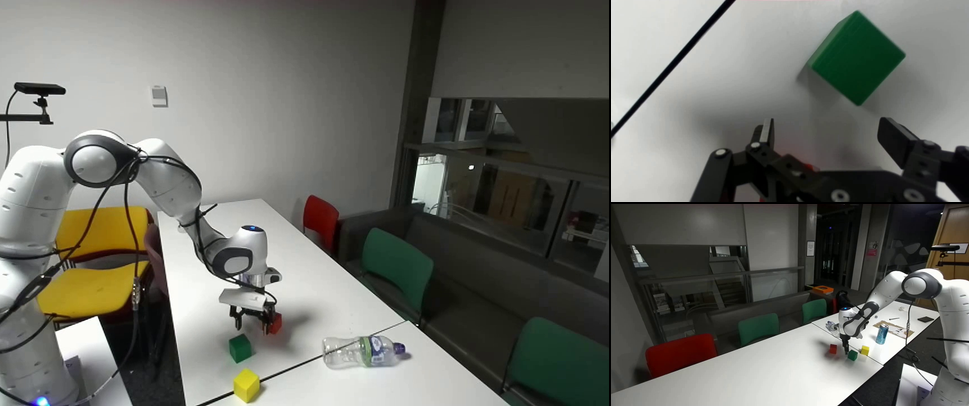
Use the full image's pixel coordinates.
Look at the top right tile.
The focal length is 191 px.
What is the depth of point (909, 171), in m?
0.086
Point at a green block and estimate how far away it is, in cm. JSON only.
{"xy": [858, 59], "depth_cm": 13.8}
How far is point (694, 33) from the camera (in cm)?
18.6
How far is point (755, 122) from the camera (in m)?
0.205
